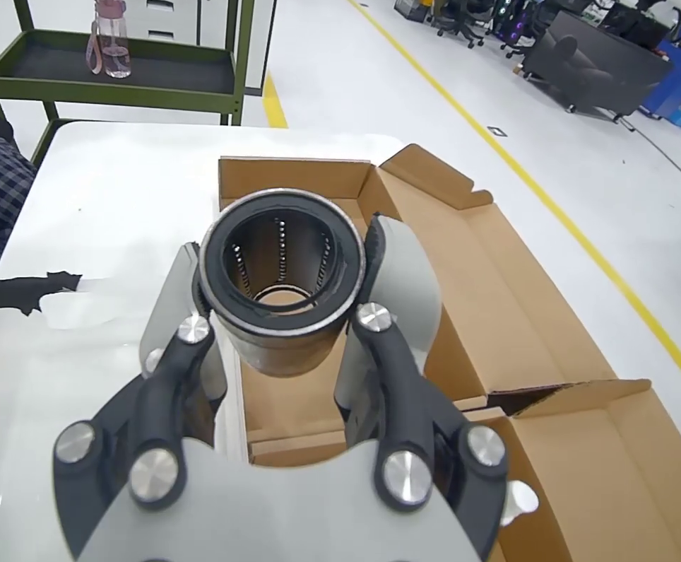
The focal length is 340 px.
How far back is pixel (11, 349) relative to pixel (531, 494), as seen by the camera? Round it.
approximately 0.07 meters

How far apart, point to point, are pixel (11, 349) and the green cart at (68, 20)? Round it.
approximately 2.67 meters

Is the green cart at (68, 20) nearer the camera than pixel (506, 106), or is it the reverse?
the green cart at (68, 20)

Which lies at a shorter distance from the camera: pixel (580, 212) or pixel (59, 375)?
pixel (59, 375)

Next, the distance between pixel (531, 494) and pixel (506, 106). Round it.
approximately 3.18 meters

So how far is pixel (59, 375) from pixel (580, 212)? Round it.
approximately 2.37 meters

distance camera pixel (512, 412)
Round it.
approximately 0.31 meters

